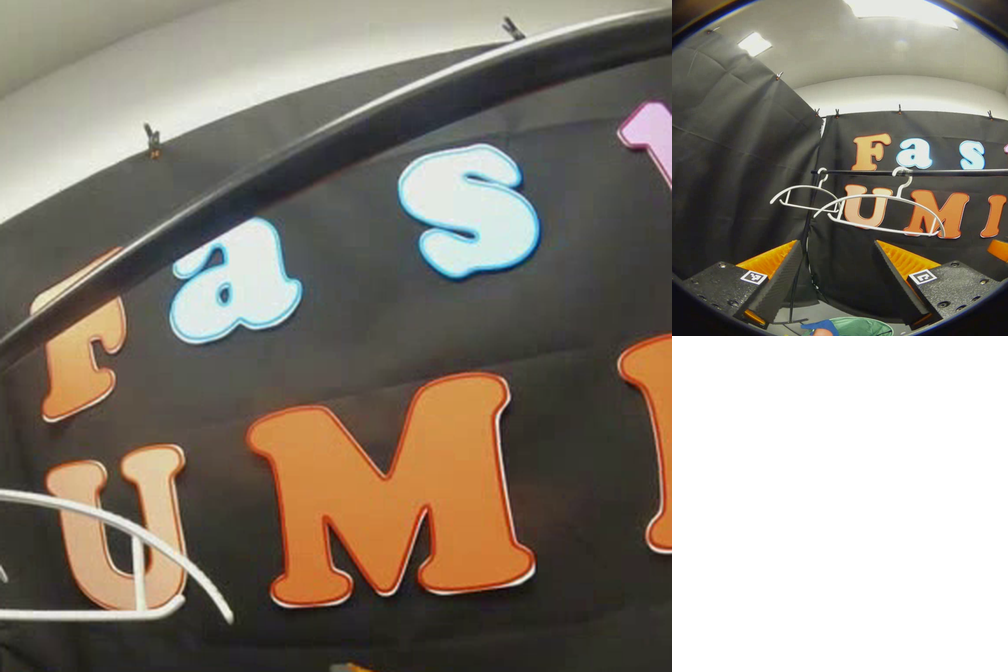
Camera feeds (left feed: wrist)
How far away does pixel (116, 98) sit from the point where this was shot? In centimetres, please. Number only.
175.8
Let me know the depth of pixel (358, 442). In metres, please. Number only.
0.775
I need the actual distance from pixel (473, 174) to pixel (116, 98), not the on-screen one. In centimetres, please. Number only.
149.3
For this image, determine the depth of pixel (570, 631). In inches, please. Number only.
23.9
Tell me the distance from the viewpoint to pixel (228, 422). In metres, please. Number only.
0.845
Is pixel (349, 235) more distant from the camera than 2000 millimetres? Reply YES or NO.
NO
